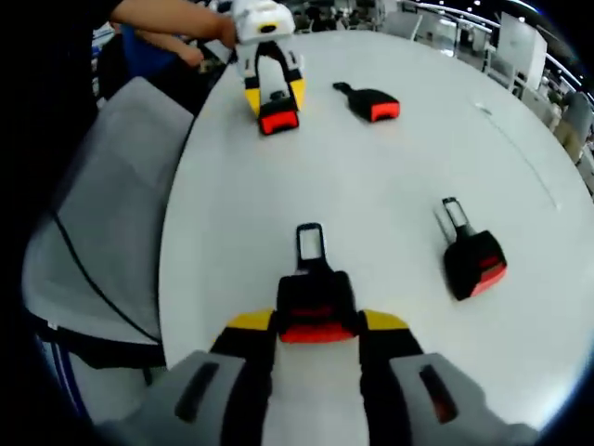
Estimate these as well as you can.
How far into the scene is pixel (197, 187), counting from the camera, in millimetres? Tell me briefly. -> The camera is separated from pixel (197, 187) by 213 mm.
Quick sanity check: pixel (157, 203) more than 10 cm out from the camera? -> Yep
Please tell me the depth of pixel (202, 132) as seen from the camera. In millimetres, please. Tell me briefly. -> Pixel (202, 132) lies at roughly 283 mm from the camera.
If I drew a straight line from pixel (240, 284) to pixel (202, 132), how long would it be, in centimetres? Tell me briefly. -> The distance of pixel (240, 284) from pixel (202, 132) is about 28.2 cm.
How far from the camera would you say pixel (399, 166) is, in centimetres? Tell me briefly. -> Pixel (399, 166) appears at a camera distance of 17.8 cm.
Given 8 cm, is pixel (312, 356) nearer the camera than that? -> Nope
